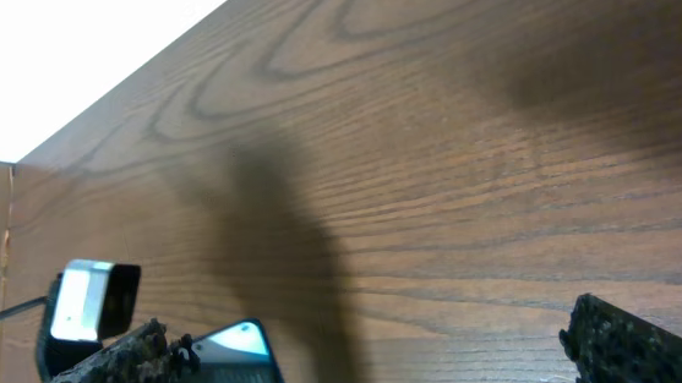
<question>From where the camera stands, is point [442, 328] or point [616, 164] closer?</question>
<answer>Point [616, 164]</answer>
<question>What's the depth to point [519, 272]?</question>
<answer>Around 223 mm</answer>
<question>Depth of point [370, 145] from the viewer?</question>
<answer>Around 298 mm</answer>
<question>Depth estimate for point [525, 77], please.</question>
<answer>Around 237 mm</answer>
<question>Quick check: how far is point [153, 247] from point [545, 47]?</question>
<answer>Around 432 mm</answer>
